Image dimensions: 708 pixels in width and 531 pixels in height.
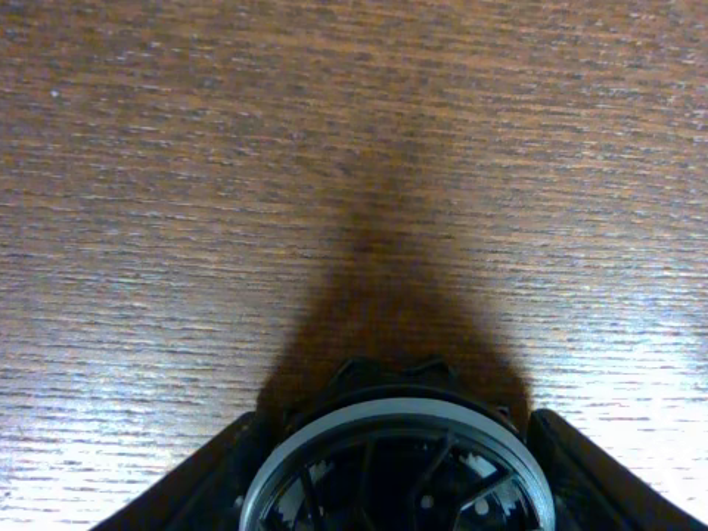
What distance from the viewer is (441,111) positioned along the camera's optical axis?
8.6 centimetres

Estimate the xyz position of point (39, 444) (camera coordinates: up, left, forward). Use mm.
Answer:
(-38, 67, 109)

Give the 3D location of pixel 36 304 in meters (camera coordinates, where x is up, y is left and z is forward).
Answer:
(-0.008, 0.062, 0.101)

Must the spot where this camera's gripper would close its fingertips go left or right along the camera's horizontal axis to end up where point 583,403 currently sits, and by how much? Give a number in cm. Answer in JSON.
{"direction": "right", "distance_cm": 4.0}

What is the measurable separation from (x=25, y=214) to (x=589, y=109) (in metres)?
0.11

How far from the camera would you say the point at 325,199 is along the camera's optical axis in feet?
0.30

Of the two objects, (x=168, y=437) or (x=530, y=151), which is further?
(x=168, y=437)

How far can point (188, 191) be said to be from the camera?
0.305ft

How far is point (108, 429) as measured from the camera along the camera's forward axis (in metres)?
0.11

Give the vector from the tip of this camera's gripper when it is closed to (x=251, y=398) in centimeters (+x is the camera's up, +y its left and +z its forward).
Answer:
(0.6, 3.0, 0.8)

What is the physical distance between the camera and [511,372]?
9.7 centimetres

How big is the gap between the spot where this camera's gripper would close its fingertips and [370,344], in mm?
19

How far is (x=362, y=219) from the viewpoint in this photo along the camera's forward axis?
3.60 inches

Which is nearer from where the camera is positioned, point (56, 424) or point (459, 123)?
point (459, 123)

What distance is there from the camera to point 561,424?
0.08 m

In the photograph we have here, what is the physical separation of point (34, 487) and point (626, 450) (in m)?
0.13

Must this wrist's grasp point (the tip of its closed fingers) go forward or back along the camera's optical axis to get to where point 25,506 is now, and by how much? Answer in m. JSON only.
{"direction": "forward", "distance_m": 0.018}

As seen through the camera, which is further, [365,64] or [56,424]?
[56,424]

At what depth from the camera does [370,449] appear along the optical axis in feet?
0.25

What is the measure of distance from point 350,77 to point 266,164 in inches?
0.86

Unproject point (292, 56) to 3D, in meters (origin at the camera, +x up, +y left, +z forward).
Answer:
(0.037, 0.011, 0.086)

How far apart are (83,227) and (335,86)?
0.06 meters

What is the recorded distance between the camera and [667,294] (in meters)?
0.09

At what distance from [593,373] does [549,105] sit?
2.18 inches

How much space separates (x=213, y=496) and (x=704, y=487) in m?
0.11
